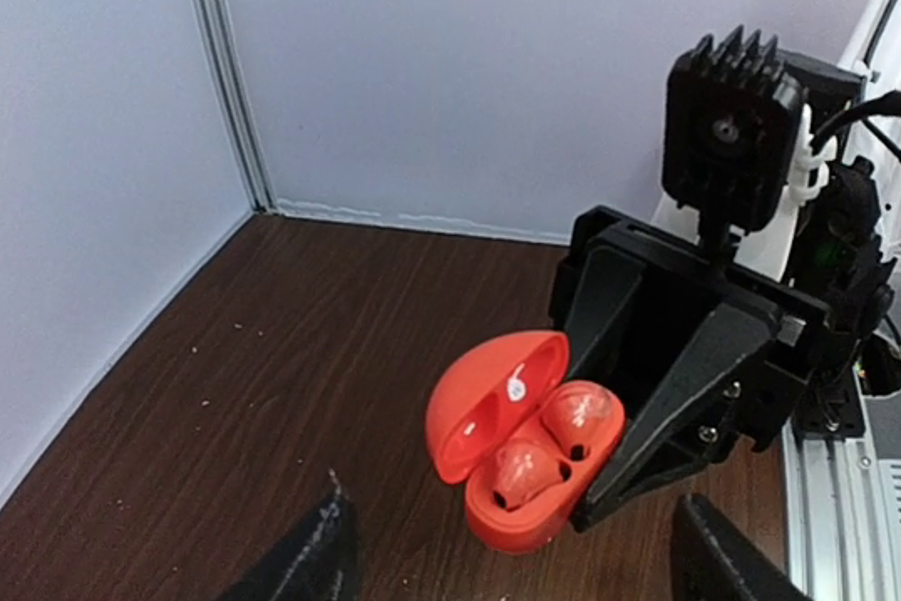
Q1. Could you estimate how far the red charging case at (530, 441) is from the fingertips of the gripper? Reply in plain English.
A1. I estimate 33mm.

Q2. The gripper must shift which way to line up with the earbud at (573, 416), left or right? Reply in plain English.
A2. For the earbud at (573, 416), it's right.

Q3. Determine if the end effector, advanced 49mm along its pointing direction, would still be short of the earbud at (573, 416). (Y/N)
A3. N

